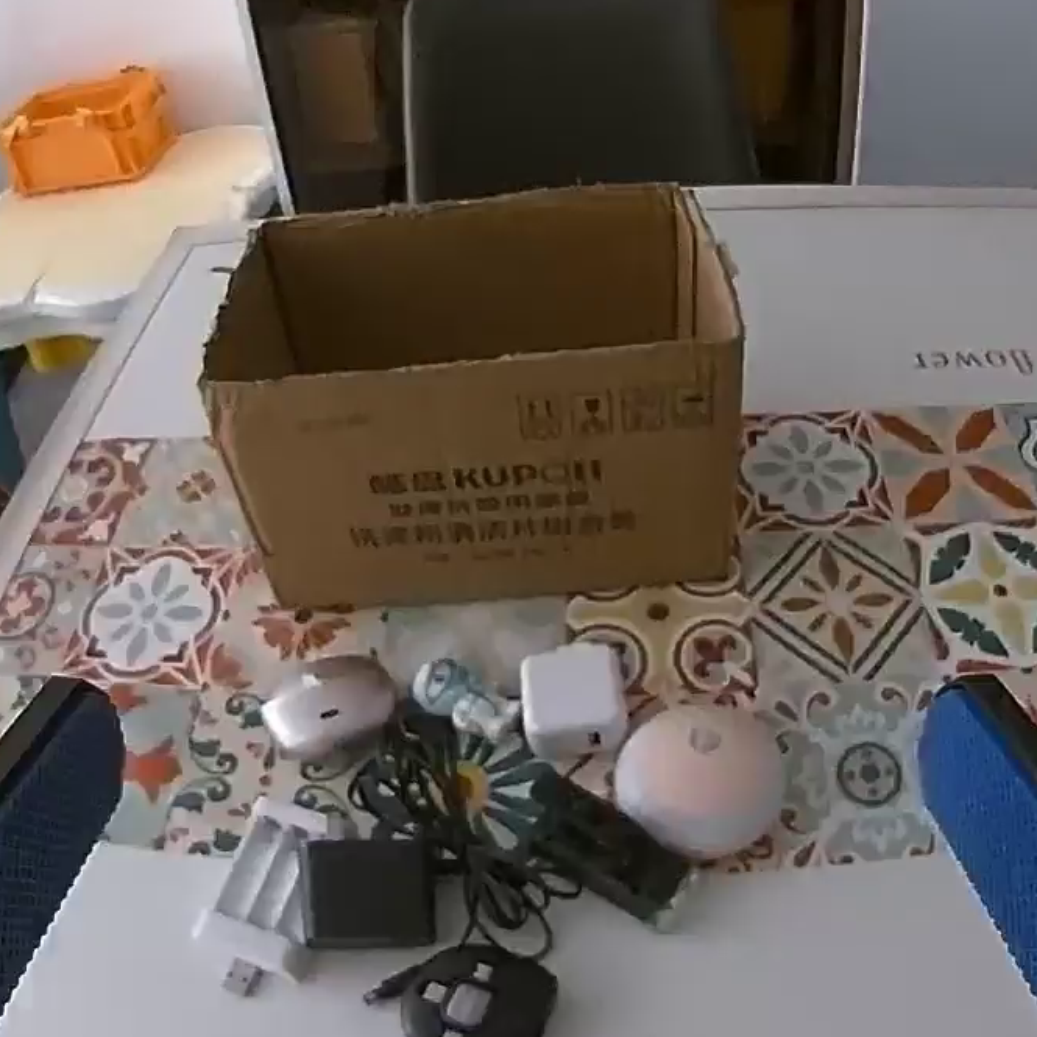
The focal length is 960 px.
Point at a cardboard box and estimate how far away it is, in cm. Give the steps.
Pixel: (493, 396)
Edges: (208, 418), (741, 377)
Size in the image = sqrt((741 - 208)^2 + (418 - 377)^2) = 535 px
True size: about 22.7 cm
Distance from the camera = focal length * true size / size in the image = 960 * 22.7 / 535 = 40.7 cm
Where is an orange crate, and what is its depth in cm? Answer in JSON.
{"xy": [78, 136], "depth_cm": 150.4}
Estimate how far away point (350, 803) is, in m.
0.403
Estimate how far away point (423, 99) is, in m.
1.048
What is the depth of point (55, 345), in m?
1.412
